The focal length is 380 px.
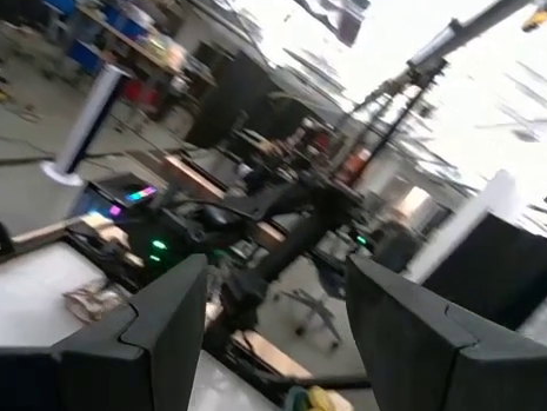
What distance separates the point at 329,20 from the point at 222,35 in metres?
1.407

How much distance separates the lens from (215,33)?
5041mm

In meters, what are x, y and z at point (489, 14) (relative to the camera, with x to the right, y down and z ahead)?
(1.096, -0.969, 2.010)

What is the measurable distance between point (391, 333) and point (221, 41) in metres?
5.487

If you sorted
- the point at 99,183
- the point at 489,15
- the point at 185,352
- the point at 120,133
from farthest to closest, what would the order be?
the point at 120,133, the point at 489,15, the point at 99,183, the point at 185,352

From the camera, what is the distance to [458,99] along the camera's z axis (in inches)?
178.09

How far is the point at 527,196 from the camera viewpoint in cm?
412.2

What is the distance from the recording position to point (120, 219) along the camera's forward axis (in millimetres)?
1769

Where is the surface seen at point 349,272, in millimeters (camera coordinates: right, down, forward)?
(20, 18, 102)

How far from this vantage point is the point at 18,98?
3.381 meters

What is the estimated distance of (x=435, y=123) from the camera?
15.167ft

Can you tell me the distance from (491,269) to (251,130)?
2.298m

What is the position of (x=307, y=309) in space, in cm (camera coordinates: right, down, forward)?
(29.1, 90.3, 334.9)

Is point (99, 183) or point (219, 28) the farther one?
point (219, 28)

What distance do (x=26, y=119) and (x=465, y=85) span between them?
4.570m

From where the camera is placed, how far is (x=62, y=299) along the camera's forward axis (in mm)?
593

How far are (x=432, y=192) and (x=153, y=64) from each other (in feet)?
11.897

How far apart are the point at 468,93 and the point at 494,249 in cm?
200.5

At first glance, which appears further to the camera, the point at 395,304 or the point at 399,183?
the point at 399,183

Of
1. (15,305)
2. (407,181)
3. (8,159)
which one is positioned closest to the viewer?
(15,305)

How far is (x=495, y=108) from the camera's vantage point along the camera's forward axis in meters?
4.324

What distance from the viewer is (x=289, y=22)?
4.898 m
